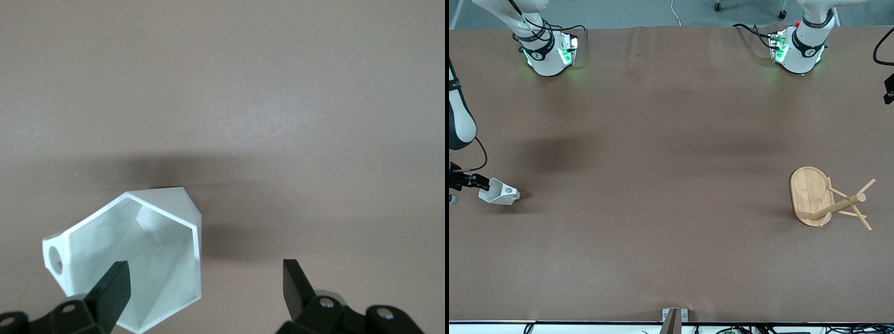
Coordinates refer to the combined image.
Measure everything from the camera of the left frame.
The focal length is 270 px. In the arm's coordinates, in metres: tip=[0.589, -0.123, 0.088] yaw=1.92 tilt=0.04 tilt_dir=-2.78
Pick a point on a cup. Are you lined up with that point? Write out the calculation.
Cup: pixel (148, 261)
Going straight down, the gripper lands at: (211, 223)
Offset right in the image ≈ -0.050 m
Offset up in the image ≈ -0.020 m
Image right, in the arm's axes = (cos(yaw), sin(yaw)) = (cos(1.92), sin(1.92)) = (-0.342, 0.940)
Image up, in the arm's axes = (-sin(yaw), cos(yaw)) = (-0.940, -0.342)
Move = offset right * image right + offset up * image up = -0.050 * (-0.342, 0.940) + (-0.020) * (-0.940, -0.342) = (0.036, -0.040) m
Goal = tip + move = (0.589, -0.123) + (0.036, -0.040) = (0.625, -0.163) m
Length of the move = sqrt(0.036^2 + (-0.040)^2) = 0.054 m
Lined up (within 0.02 m)? 0.054 >= 0.02, so no
